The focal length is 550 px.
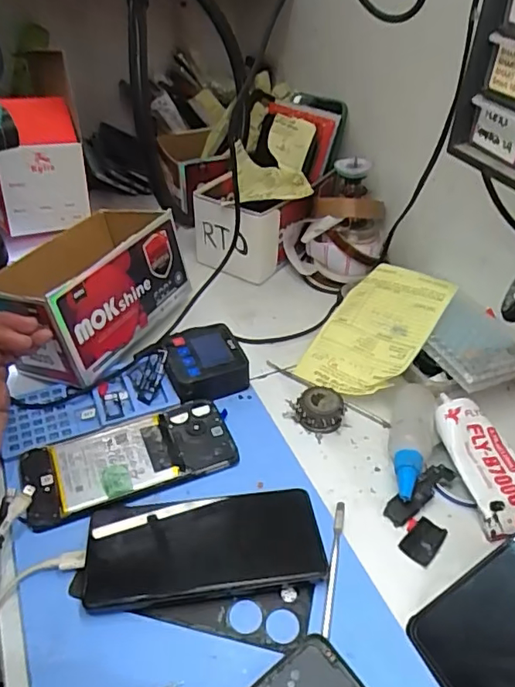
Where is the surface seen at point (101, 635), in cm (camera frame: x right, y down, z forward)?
(-9.9, 18.5, 34.8)

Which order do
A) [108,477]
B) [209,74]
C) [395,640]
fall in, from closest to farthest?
[395,640] → [108,477] → [209,74]

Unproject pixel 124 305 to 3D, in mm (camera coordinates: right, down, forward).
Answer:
(-125, -35, 516)

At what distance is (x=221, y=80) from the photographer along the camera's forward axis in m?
0.80

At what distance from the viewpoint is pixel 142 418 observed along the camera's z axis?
1.541 feet

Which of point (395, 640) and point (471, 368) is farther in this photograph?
point (471, 368)

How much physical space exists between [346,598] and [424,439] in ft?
0.48

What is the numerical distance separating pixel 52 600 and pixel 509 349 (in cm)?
43.2

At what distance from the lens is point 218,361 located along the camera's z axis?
1.648 feet

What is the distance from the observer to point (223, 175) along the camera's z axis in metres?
0.68

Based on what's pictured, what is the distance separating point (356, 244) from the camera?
2.095 ft

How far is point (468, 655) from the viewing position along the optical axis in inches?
13.22

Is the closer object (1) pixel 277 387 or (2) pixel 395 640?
(2) pixel 395 640

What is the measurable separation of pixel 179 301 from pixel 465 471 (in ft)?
1.06

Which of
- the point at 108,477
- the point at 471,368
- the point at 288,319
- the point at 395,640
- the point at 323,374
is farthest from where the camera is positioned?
the point at 288,319

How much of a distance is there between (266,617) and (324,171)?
1.645ft

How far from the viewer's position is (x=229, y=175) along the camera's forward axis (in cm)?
66.9

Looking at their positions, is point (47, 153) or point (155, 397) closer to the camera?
point (155, 397)

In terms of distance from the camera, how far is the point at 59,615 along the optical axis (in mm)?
357

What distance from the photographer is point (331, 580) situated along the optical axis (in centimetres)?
37.2

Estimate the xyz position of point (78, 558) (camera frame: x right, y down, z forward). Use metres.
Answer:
(-0.122, 0.146, 0.375)

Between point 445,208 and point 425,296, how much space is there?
0.08 metres

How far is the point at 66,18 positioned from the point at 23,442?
0.62 metres
